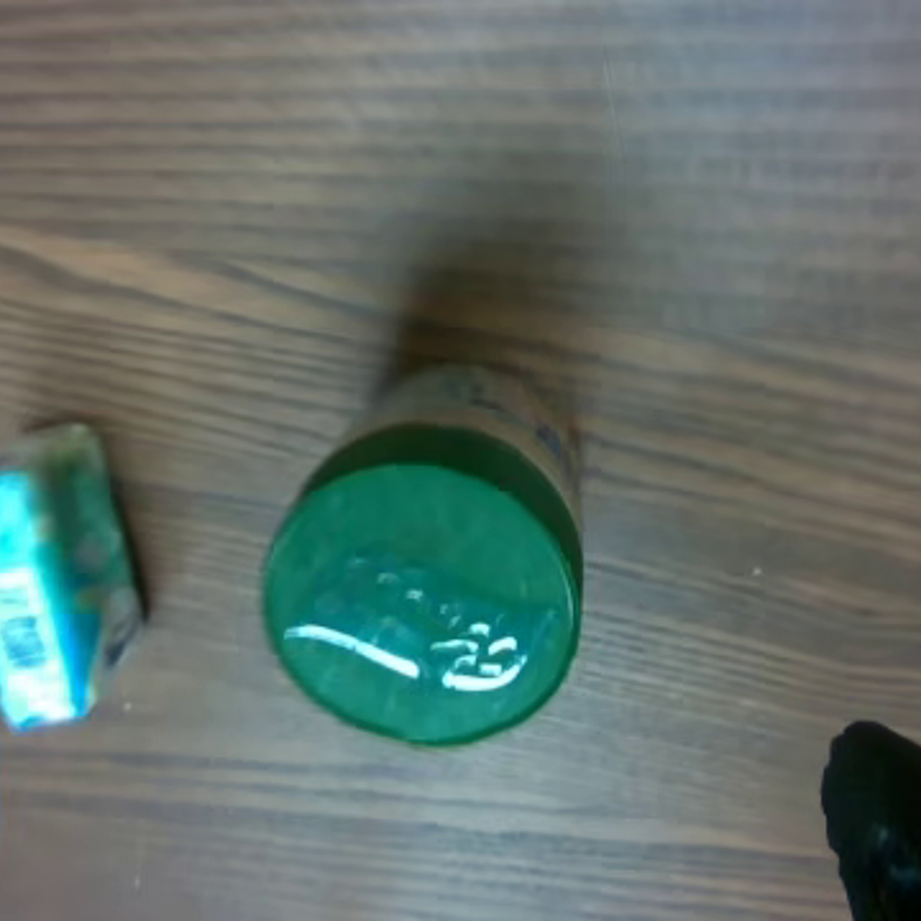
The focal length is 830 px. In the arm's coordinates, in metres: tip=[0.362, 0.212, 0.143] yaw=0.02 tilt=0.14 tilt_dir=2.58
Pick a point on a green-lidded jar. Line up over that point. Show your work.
Green-lidded jar: pixel (423, 561)
Spot straight below the gripper: (474, 524)
Offset right in the image ≈ -0.009 m
Offset up in the image ≈ -0.008 m
Image right, in the arm's axes = (cos(yaw), sin(yaw)) = (cos(0.02), sin(0.02)) = (1.000, 0.020)
Image up, in the arm's axes = (-sin(yaw), cos(yaw)) = (-0.020, 1.000)
Move = offset right × image right + offset up × image up = -0.009 × (1.000, 0.020) + (-0.008) × (-0.020, 1.000) = (-0.009, -0.008) m
Target = tip + move = (0.362, 0.212) + (-0.009, -0.008) = (0.353, 0.204) m
Length of the move = √((-0.009)² + (-0.008)²) = 0.012 m
Lined up already (within 0.02 m)? 0.012 < 0.02, so yes
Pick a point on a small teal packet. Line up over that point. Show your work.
Small teal packet: pixel (24, 512)
Spot straight below the gripper: (474, 524)
Offset right in the image ≈ -0.121 m
Offset up in the image ≈ -0.023 m
Image right, in the arm's axes = (cos(yaw), sin(yaw)) = (cos(0.02), sin(0.02)) = (1.000, 0.020)
Image up, in the arm's axes = (-sin(yaw), cos(yaw)) = (-0.020, 1.000)
Move = offset right × image right + offset up × image up = -0.121 × (1.000, 0.020) + (-0.023) × (-0.020, 1.000) = (-0.121, -0.025) m
Target = tip + move = (0.362, 0.212) + (-0.121, -0.025) = (0.241, 0.187) m
Length of the move = √((-0.121)² + (-0.025)²) = 0.124 m
Lined up already (within 0.02 m)? 0.124 ≥ 0.02, so no
